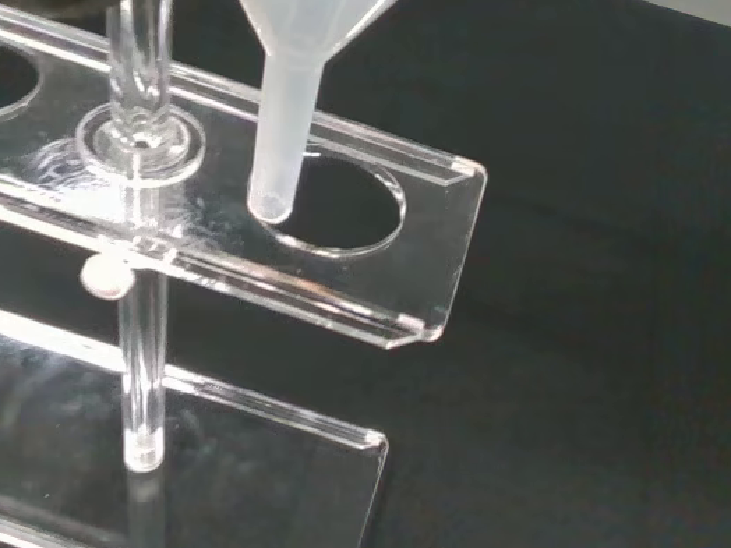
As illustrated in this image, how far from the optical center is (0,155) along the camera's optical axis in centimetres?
23.0

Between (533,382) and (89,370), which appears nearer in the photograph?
(89,370)

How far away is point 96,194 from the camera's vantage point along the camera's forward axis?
227 millimetres

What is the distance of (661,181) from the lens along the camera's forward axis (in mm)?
586

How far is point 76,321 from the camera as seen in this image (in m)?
0.42

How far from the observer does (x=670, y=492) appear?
41.3 centimetres

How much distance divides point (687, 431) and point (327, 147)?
28.0 cm

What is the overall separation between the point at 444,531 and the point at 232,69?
0.35 meters

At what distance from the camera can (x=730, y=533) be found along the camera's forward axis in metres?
0.40

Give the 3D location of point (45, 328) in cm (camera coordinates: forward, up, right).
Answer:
(41.5, -2.6, -15.3)

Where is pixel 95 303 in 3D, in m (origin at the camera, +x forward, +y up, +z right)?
(0.431, -0.015, -0.135)

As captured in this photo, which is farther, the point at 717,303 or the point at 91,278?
the point at 717,303

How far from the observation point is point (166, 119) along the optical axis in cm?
24.4

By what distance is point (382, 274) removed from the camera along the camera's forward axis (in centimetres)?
22.7

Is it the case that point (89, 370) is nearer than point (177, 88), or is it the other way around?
point (177, 88)

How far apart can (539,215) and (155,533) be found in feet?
1.00

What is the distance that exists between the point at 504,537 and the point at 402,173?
0.656ft
